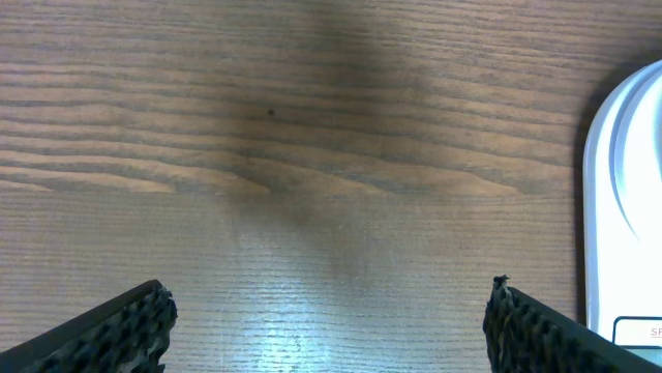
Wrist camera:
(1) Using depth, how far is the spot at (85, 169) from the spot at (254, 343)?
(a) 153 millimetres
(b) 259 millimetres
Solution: a
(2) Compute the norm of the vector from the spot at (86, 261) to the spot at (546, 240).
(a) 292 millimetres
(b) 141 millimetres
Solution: a
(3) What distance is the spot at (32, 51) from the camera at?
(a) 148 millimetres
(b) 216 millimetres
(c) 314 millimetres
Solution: b
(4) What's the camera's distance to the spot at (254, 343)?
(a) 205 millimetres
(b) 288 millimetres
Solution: a
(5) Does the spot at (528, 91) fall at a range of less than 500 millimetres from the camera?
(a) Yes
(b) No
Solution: a
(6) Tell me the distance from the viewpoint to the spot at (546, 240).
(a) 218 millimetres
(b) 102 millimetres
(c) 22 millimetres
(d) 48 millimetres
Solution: a
